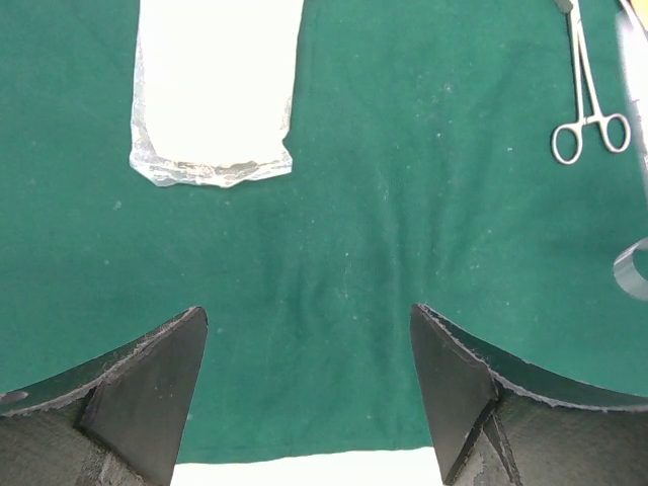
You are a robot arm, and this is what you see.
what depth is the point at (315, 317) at Around 25.4 centimetres.
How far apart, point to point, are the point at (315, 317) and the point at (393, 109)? Around 14.3 centimetres.
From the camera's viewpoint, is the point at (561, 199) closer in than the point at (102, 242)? No.
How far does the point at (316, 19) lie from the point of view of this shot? Around 24.1 centimetres.
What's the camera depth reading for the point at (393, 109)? Around 25.5 centimetres.
